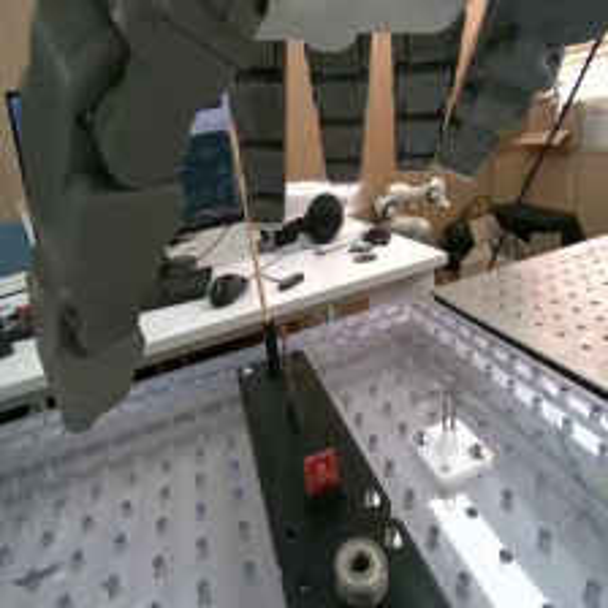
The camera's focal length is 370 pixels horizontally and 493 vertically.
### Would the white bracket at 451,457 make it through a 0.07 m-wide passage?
Yes.

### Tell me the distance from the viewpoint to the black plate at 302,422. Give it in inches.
About 11.2 in.

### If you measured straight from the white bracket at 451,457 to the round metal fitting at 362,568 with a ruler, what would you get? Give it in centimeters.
About 9.2 cm.

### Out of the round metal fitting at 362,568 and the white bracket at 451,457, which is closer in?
The round metal fitting.

